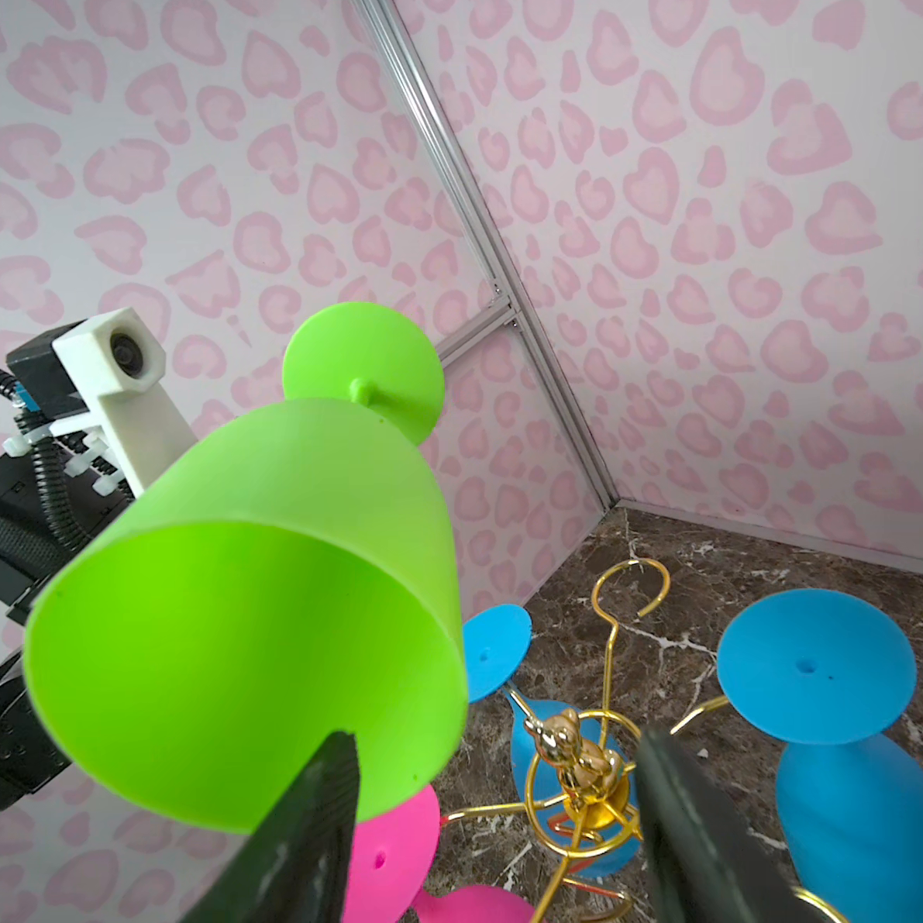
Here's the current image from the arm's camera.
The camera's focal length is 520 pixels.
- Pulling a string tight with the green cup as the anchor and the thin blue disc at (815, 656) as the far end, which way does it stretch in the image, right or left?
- right
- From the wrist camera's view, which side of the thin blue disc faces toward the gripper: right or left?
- left
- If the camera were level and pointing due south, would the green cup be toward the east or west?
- east
